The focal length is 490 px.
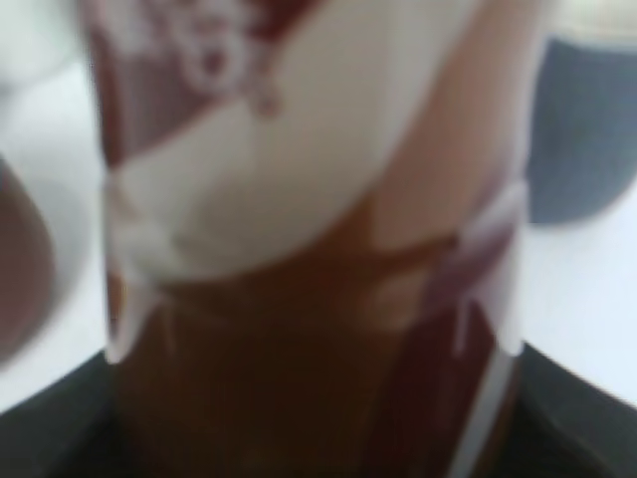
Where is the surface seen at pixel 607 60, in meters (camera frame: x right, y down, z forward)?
(0.092, -0.052, 0.158)

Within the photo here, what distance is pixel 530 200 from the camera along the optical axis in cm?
19.9

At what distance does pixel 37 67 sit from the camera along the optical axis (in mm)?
288

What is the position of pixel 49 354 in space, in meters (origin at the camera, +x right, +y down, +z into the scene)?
(-0.093, 0.046, 0.169)

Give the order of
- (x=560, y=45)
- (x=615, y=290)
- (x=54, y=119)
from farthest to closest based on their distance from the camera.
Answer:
1. (x=54, y=119)
2. (x=615, y=290)
3. (x=560, y=45)

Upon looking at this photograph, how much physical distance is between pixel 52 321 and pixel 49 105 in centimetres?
15.1

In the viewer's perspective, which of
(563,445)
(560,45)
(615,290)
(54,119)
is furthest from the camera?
(54,119)

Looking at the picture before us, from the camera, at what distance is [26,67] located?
0.284 m

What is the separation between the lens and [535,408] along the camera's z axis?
72 millimetres

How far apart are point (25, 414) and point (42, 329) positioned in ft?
0.396

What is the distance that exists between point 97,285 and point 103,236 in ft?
0.094

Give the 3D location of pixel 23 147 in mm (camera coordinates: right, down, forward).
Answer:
(-152, -37, 252)

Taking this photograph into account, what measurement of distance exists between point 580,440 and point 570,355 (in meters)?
0.122

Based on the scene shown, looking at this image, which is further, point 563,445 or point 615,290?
point 615,290

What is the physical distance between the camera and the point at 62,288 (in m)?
0.189

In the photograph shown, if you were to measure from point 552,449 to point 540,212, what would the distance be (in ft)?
0.493

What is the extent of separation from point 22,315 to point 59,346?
1.7cm

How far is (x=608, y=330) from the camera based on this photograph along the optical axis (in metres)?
0.178

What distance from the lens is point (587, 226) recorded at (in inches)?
8.36

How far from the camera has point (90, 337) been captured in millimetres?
174

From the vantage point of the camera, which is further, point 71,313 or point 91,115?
point 91,115

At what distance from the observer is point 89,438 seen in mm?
68
